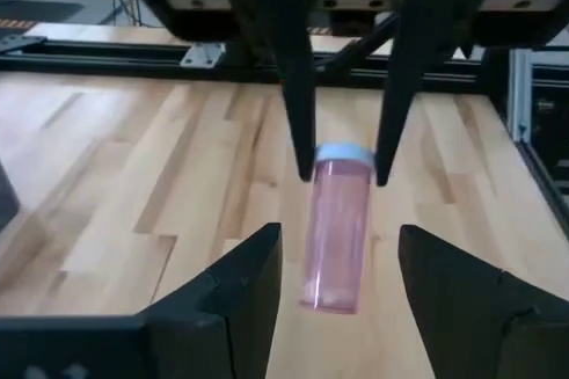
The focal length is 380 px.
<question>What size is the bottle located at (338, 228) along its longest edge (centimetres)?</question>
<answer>Approximately 6.1 centimetres</answer>
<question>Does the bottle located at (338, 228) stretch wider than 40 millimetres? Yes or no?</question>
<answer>No</answer>
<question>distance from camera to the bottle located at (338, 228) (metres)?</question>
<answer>Approximately 0.140 metres</answer>
